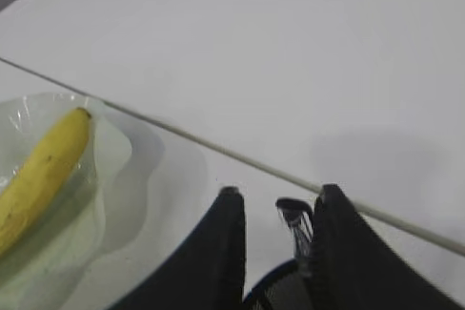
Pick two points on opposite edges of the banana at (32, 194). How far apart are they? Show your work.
Real size ≈ 3.3 cm
Edge pixels: (12, 179), (46, 206)
Apparent size = sqrt((46 - 12)^2 + (206 - 179)^2) = 43 px
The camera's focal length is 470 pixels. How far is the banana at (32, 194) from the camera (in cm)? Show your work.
Distance from the camera = focal length * real size / apparent size = 470 * 3.3 / 43 = 36.1 cm
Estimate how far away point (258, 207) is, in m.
0.350
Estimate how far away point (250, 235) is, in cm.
33.5
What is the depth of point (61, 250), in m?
0.357
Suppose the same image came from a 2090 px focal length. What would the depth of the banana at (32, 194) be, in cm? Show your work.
Distance from the camera = focal length * real size / apparent size = 2090 * 3.3 / 43 = 160.4 cm
